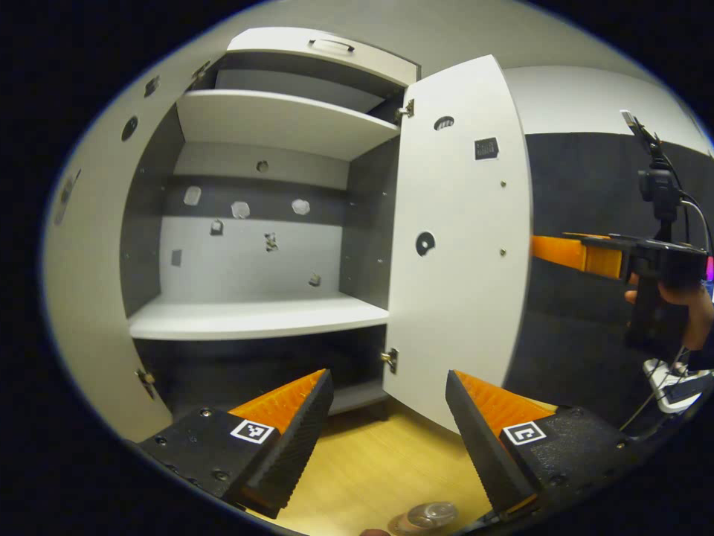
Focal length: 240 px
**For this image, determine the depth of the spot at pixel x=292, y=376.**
Close to 17.2 inches.

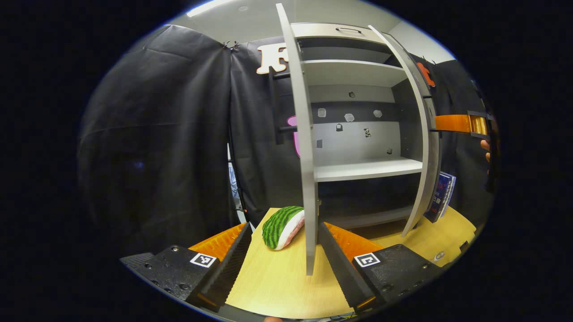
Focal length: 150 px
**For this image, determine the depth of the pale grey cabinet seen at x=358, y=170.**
Close to 16.8 inches.

